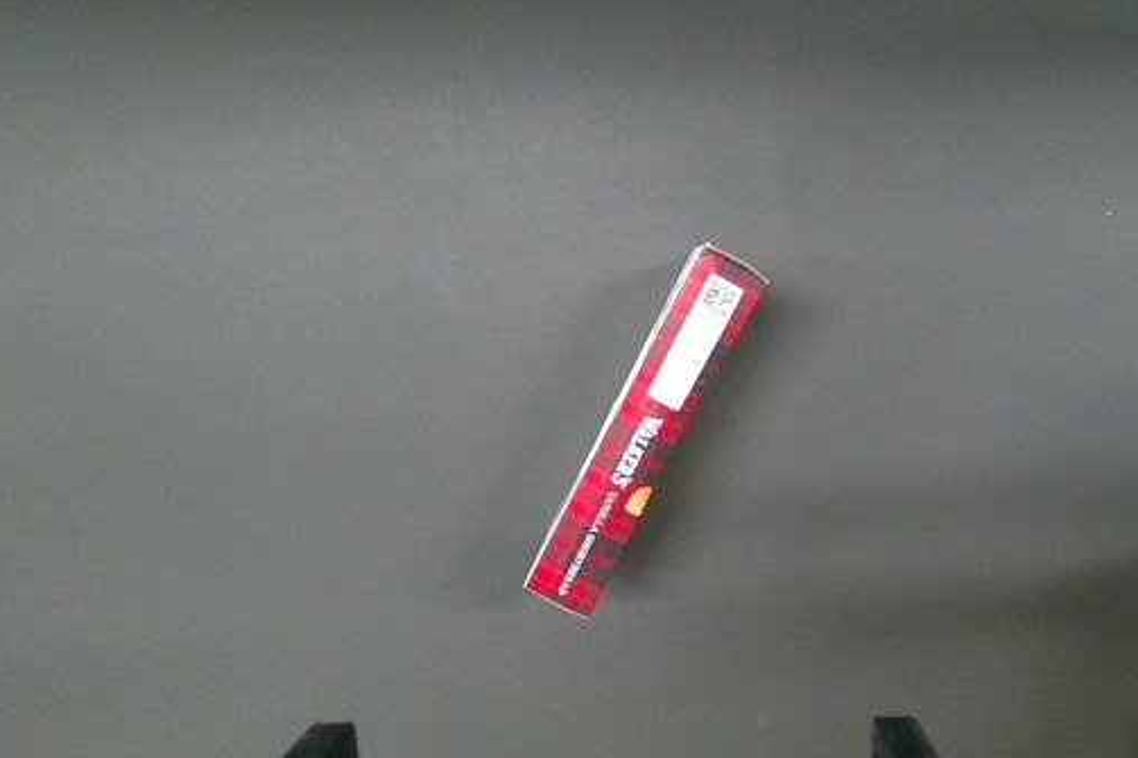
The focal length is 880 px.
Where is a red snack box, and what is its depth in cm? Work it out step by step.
Position in the image: (709, 306)
Opposite edges: (556, 602), (734, 258)
Span in the image = sqrt((734 - 556)**2 + (602 - 258)**2) = 387 px
Real span ~ 21.3 cm
Depth = focal length * real span / span in the image = 880 * 21.3 / 387 = 48.4 cm
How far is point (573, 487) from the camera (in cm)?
54.3
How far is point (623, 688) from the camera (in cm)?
57.8
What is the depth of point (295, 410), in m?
0.547
